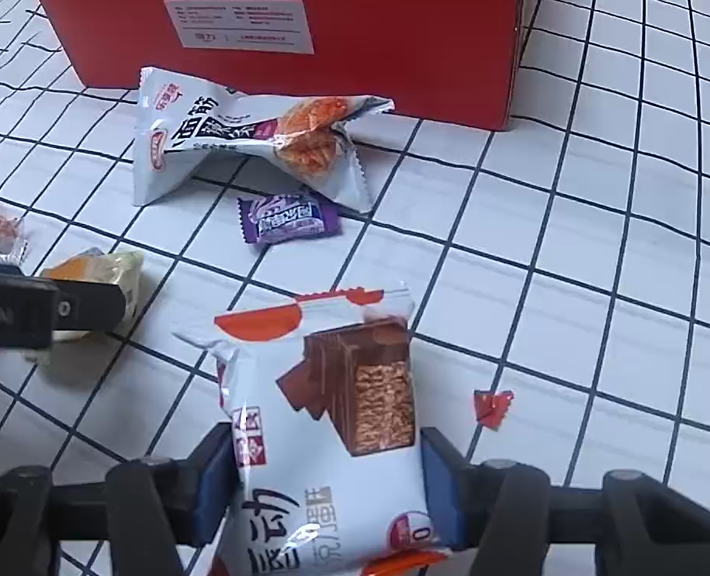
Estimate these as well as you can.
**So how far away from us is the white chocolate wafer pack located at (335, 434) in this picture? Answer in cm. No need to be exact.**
Roughly 13 cm from the viewpoint.

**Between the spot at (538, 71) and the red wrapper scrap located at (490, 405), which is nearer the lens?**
That's the red wrapper scrap located at (490, 405).

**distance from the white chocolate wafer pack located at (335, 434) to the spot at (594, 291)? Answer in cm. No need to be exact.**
Looks like 15 cm.

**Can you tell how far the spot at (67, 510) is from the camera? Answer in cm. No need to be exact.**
About 8 cm from the camera.

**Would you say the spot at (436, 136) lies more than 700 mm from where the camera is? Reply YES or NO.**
NO

